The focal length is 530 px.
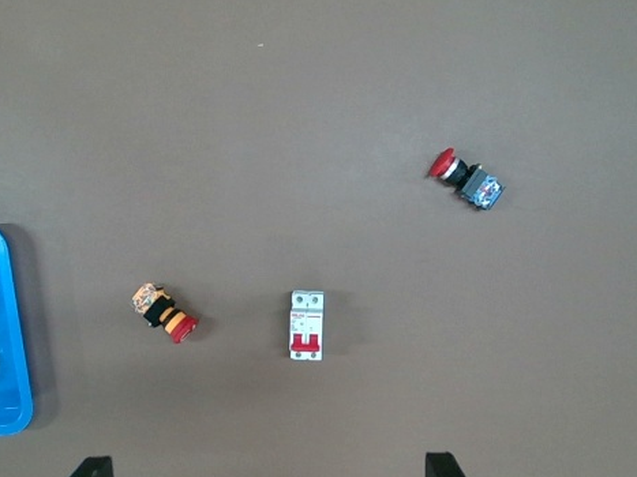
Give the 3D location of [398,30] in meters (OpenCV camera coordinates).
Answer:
(0.091, -0.235, 0.615)

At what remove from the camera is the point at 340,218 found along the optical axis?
0.628m

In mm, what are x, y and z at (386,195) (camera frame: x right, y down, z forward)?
(79, -50, 625)

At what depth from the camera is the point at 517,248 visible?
0.624 metres

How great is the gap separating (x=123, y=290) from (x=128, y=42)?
0.965 ft

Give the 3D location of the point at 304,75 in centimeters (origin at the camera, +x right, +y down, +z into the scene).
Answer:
(-1.6, -18.7, 62.1)

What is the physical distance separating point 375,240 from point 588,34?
1.082ft

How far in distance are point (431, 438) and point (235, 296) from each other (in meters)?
0.298

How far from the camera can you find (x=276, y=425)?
64.3 centimetres

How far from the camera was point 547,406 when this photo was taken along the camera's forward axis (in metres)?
0.633

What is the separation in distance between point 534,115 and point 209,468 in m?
0.579

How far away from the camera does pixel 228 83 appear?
62.3 centimetres

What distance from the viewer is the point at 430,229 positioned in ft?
2.054

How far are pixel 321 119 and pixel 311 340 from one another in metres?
0.254

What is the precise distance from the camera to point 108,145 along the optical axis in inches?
24.81

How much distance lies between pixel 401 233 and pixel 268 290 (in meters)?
0.173

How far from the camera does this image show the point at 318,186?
62.7 cm

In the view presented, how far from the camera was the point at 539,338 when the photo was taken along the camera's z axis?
629mm
